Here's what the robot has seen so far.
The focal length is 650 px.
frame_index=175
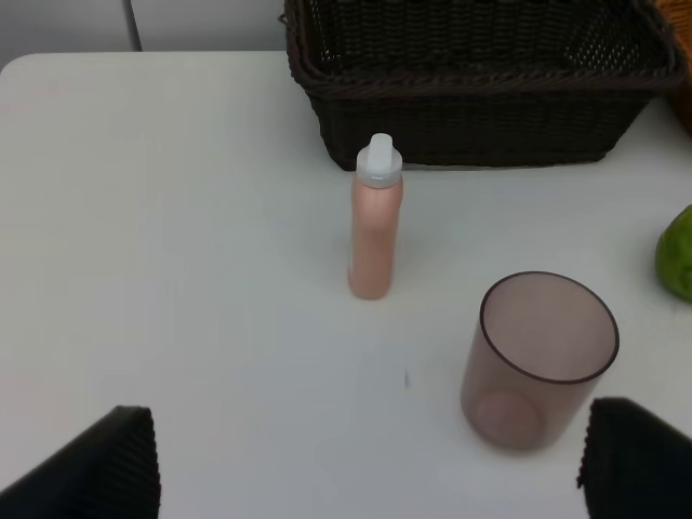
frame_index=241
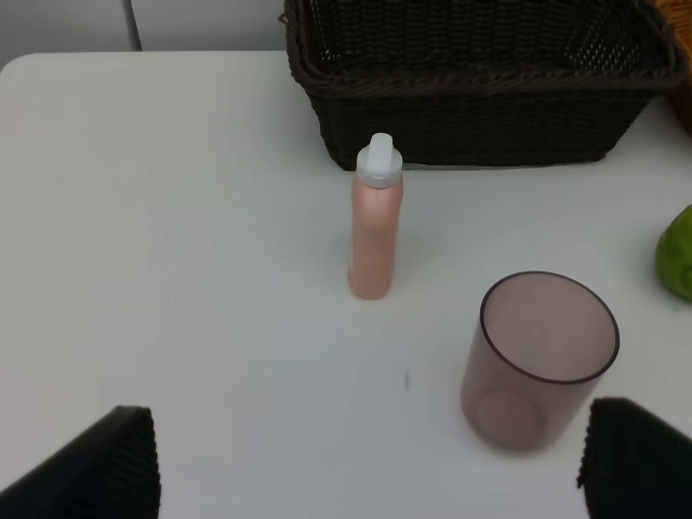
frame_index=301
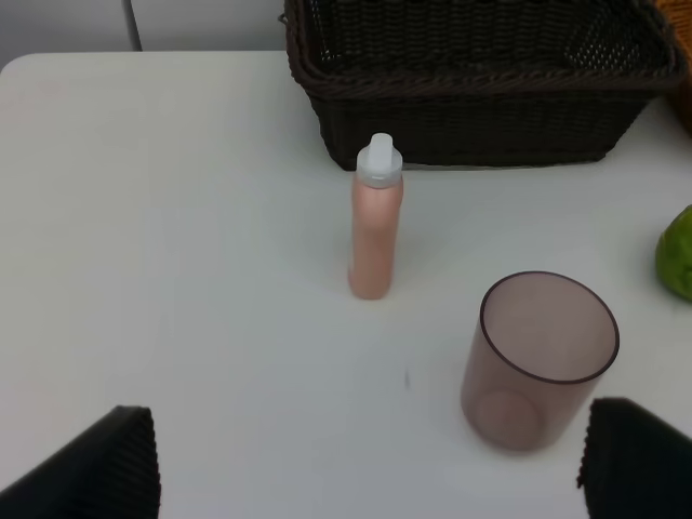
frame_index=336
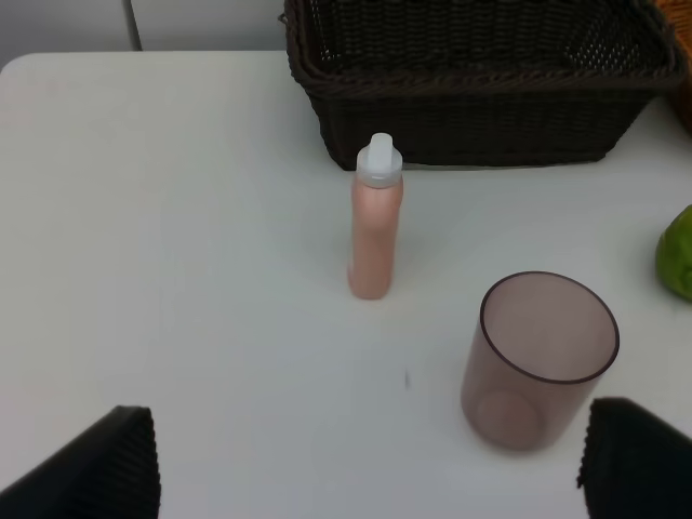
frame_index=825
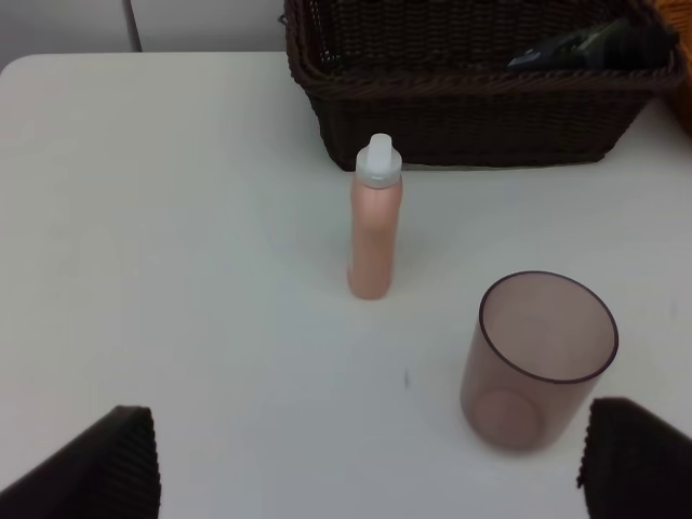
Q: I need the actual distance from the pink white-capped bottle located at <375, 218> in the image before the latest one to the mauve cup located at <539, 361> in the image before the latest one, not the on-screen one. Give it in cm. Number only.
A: 13.2
